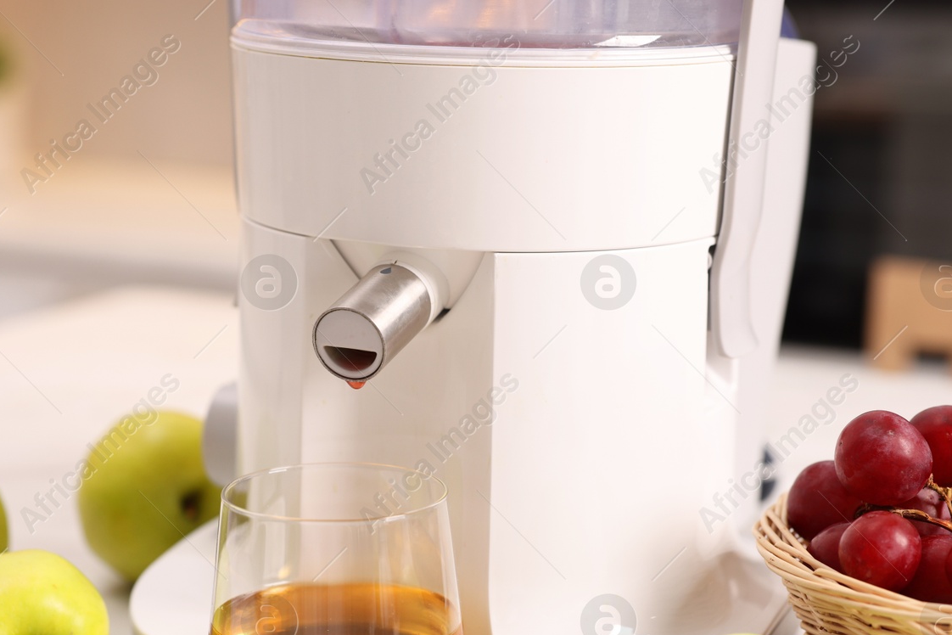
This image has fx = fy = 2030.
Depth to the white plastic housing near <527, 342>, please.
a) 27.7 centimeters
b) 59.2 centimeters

b

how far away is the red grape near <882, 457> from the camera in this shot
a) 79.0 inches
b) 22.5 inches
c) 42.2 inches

b

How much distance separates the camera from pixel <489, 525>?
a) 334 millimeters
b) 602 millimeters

b

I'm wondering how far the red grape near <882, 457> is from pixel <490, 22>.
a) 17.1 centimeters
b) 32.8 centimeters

a

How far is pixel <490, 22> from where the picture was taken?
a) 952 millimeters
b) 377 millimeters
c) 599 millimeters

c

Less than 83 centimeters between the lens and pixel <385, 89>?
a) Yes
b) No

a

